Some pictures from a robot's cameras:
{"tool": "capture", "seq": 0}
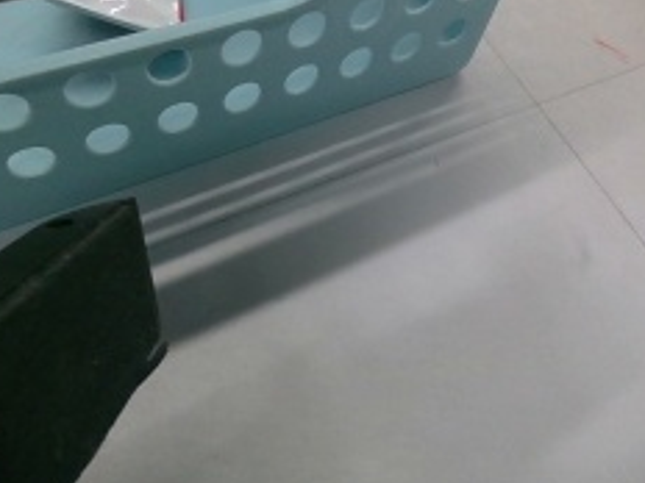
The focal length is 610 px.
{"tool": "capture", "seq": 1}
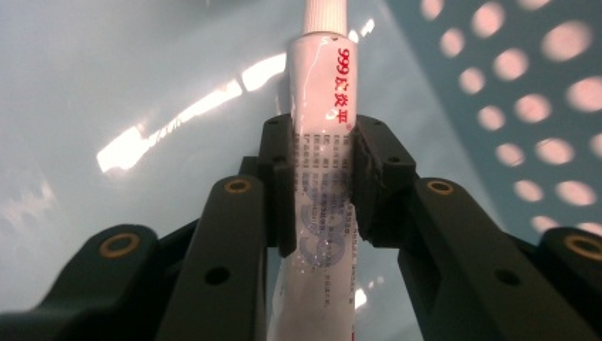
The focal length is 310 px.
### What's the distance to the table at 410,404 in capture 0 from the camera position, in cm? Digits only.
13.4

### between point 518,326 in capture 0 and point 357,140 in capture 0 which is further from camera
point 357,140 in capture 0

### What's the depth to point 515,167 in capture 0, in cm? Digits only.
16.9

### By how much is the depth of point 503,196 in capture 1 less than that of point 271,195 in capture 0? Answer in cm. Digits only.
3.6

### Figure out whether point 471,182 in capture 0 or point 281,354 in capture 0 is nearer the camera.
point 281,354 in capture 0

